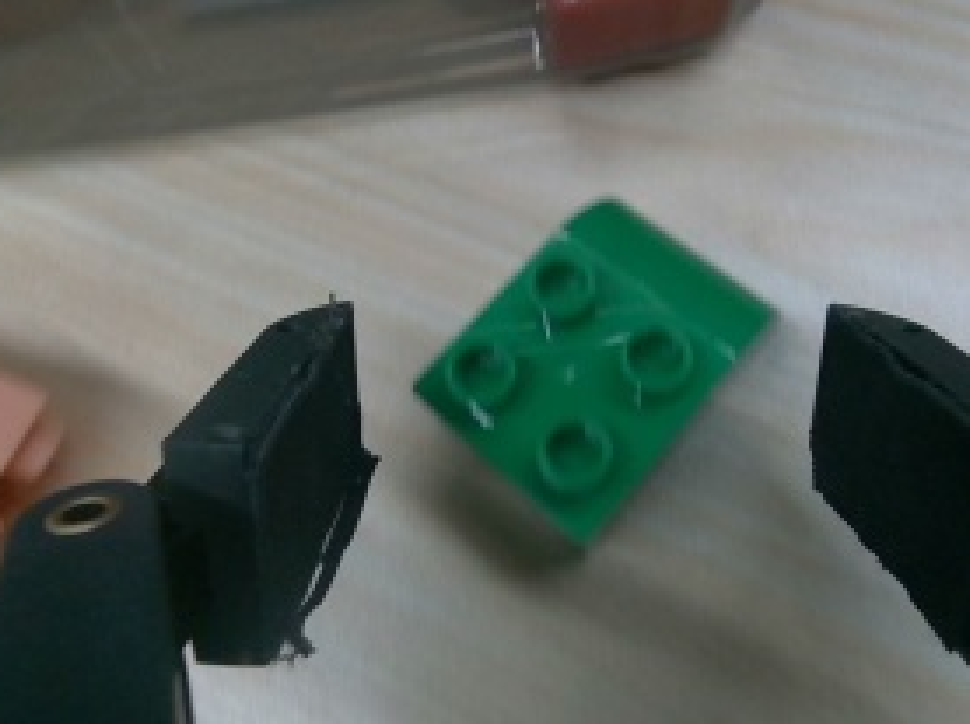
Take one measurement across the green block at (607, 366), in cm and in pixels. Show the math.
Actual size: about 3.3 cm
Opposite edges: (514, 280), (679, 432)
Apparent size = sqrt((679 - 514)^2 + (432 - 280)^2) = 224 px
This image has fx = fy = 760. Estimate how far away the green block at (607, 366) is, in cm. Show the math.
Distance from the camera = focal length * actual size / apparent size = 760 * 3.3 / 224 = 11.2 cm
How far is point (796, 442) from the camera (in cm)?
11.6
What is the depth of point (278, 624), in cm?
7.2
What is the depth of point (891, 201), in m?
0.129
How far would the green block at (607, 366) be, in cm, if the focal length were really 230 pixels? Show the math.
Distance from the camera = focal length * actual size / apparent size = 230 * 3.3 / 224 = 3.4 cm
